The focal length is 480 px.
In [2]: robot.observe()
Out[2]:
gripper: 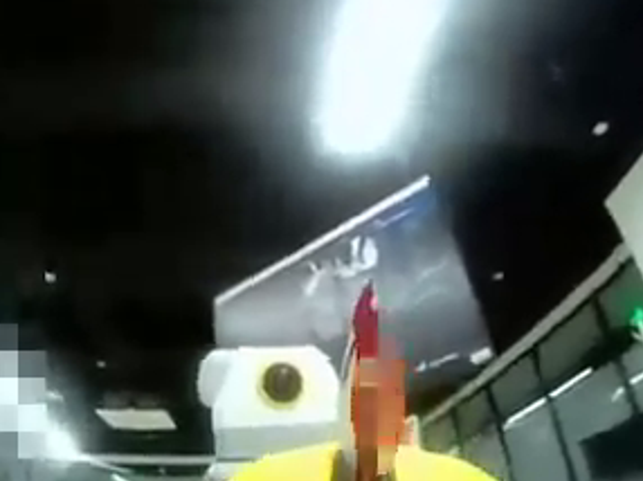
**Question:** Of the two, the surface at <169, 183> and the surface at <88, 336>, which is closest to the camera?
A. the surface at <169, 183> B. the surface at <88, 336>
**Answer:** A

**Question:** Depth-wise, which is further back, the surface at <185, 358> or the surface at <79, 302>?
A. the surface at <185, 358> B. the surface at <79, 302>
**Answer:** A

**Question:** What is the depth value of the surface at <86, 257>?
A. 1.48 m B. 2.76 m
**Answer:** B

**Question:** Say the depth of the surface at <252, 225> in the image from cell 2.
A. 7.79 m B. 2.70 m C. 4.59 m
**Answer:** B

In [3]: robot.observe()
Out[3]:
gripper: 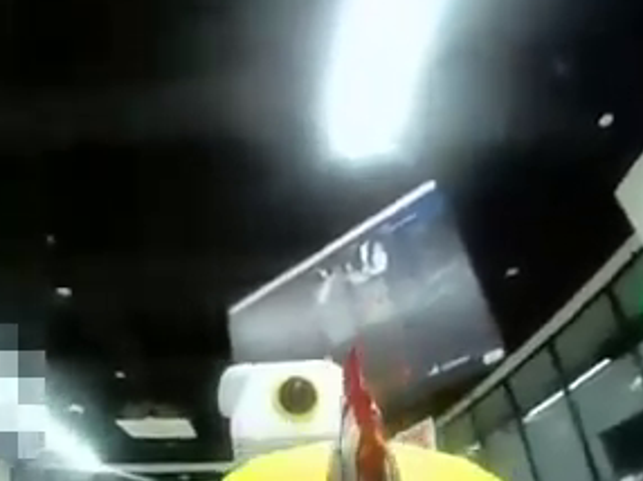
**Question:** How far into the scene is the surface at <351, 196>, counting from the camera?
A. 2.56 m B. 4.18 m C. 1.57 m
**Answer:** A

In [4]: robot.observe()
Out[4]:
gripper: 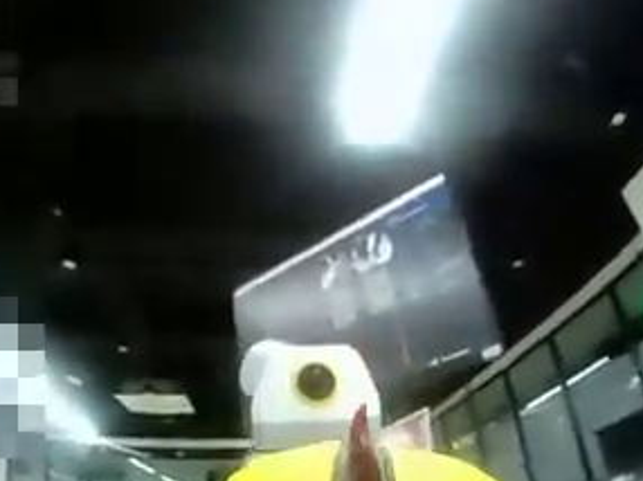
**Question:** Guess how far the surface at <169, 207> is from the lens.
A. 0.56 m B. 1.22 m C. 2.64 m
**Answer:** C

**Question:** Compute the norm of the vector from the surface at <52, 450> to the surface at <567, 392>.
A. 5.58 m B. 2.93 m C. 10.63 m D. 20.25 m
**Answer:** A

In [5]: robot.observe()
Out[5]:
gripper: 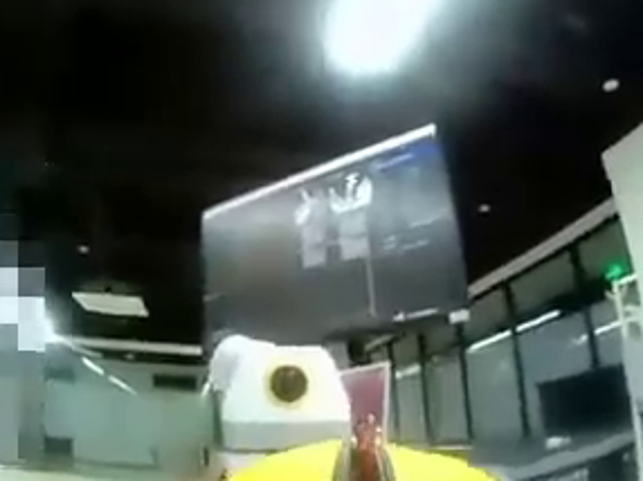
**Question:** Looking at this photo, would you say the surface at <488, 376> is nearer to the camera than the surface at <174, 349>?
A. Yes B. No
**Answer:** A

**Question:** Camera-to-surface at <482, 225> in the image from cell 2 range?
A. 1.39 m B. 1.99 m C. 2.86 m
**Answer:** C

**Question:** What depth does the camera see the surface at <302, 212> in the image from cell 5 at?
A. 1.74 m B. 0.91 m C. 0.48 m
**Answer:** B

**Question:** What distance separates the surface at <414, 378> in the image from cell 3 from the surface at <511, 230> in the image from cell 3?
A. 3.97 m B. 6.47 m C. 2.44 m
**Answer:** C

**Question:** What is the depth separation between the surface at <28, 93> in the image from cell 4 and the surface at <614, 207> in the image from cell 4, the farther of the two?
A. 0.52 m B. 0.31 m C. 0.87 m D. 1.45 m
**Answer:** C

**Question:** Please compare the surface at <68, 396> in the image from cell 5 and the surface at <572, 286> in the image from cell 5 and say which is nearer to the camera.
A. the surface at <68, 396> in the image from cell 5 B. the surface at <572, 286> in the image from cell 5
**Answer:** B

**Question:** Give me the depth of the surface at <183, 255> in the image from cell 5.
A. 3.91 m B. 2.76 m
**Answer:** A

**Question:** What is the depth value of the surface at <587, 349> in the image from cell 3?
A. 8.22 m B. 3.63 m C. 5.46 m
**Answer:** B

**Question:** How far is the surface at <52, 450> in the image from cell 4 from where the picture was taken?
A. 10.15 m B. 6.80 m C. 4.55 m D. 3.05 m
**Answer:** C

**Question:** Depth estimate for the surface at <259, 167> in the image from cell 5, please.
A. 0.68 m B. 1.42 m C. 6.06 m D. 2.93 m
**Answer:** D

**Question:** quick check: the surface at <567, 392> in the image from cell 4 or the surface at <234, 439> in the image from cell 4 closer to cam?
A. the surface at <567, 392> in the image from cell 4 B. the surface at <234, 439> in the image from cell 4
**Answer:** A

